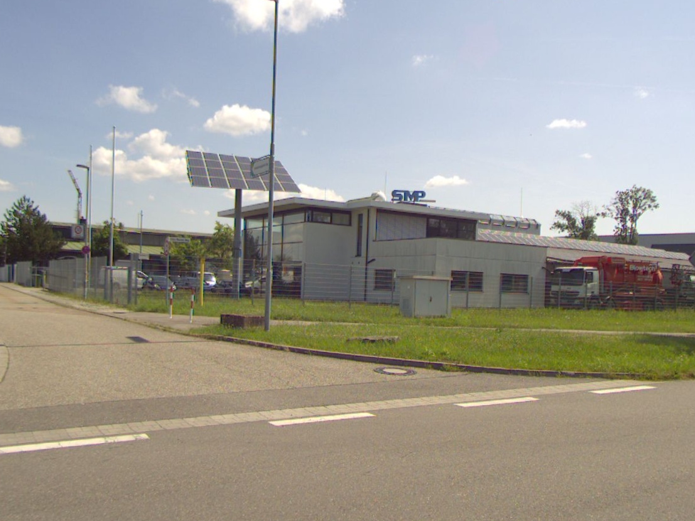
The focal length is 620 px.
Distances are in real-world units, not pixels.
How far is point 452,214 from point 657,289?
15774 millimetres

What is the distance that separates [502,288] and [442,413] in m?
35.5

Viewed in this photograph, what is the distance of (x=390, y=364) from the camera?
1166 centimetres

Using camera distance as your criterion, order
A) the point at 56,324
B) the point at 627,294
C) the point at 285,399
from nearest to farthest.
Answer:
the point at 285,399, the point at 56,324, the point at 627,294

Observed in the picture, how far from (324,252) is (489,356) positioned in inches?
1296

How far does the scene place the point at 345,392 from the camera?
9.02 meters

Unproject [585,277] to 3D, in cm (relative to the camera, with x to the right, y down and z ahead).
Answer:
(1529, 109, 4065)

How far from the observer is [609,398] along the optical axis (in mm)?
9315

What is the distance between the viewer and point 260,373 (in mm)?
9979

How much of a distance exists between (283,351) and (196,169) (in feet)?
81.4

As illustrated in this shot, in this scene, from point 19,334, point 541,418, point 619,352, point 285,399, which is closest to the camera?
point 541,418

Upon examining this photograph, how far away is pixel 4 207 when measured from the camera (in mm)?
75059

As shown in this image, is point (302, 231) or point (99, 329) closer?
point (99, 329)

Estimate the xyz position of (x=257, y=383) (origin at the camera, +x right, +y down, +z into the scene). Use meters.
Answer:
(-1.38, 1.80, 9.29)

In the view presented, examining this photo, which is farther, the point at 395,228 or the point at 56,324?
the point at 395,228

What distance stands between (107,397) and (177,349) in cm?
409

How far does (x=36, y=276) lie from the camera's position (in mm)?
50653

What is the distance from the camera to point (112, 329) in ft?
48.9

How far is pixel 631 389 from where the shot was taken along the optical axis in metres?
10.3

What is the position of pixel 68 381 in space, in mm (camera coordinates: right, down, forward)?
(-4043, 1683, 8677)

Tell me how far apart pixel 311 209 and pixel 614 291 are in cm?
2252

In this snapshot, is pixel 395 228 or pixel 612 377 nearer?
pixel 612 377

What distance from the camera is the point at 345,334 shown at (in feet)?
44.3
